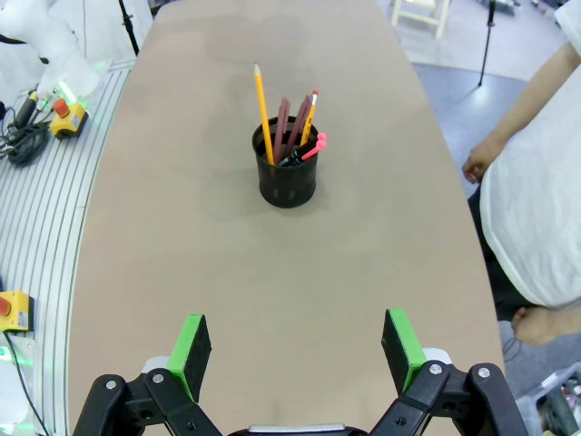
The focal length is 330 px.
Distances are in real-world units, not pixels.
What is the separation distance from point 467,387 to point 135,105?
25.89 inches

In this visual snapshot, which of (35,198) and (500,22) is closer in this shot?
(35,198)

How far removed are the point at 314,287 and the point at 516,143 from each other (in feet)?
1.495

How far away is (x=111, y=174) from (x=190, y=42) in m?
0.374

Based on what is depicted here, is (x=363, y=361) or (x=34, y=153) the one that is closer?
(x=363, y=361)

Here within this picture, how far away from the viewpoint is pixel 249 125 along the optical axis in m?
0.530

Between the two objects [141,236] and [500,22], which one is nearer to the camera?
[141,236]

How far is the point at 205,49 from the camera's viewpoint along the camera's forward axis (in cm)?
63.2

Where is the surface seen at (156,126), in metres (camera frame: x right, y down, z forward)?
(-0.237, -0.177, 0.534)

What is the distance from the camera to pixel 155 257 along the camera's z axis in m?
0.432

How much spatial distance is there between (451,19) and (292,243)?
10.350 ft

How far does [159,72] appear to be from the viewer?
0.604 meters

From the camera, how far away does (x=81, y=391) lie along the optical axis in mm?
346

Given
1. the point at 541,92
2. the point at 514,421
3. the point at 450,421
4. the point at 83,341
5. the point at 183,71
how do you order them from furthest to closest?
the point at 183,71, the point at 541,92, the point at 83,341, the point at 450,421, the point at 514,421

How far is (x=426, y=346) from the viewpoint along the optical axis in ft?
1.240

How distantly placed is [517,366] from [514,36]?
10.189 feet

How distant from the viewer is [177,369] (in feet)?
0.322

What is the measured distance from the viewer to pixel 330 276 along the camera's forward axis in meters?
0.421

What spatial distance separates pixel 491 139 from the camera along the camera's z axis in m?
0.618

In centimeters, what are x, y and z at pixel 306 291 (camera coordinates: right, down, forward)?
(2.0, 8.1, 41.3)

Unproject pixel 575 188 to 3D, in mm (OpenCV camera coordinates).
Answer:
(413, -56, 349)

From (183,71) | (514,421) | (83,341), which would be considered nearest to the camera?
(514,421)

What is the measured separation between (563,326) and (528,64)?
2970mm
